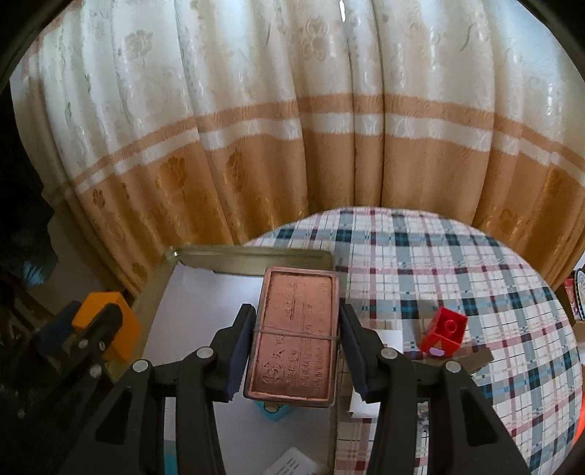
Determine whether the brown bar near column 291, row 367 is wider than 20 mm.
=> yes
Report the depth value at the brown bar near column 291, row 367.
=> approx. 94 mm
